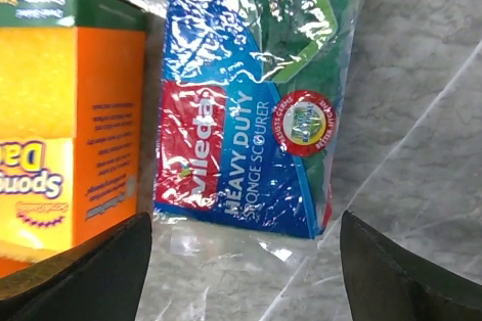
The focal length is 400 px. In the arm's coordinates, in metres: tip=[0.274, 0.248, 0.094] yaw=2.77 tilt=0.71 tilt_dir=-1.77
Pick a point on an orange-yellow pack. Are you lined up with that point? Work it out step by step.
Orange-yellow pack: at (35, 58)
Going straight down, the gripper lands at: (250, 213)
Error right in the picture: about -0.087 m
Error up in the picture: about 0.062 m
Picture right, in the arm's axes = (cos(yaw), sin(yaw)) = (cos(2.77), sin(2.77)) = (-0.932, 0.363)
Picture up, in the arm's axes = (-sin(yaw), cos(yaw)) = (-0.363, -0.932)
Move = error right * picture right + error up * picture up = -0.087 * (-0.932, 0.363) + 0.062 * (-0.363, -0.932) = (0.059, -0.089) m
Target = tip + move = (0.274, 0.248) + (0.059, -0.089) = (0.333, 0.159) m
Distance to move = sqrt(0.059^2 + (-0.089)^2) = 0.107 m
Lined up (within 0.02 m)? 0.107 >= 0.02, so no
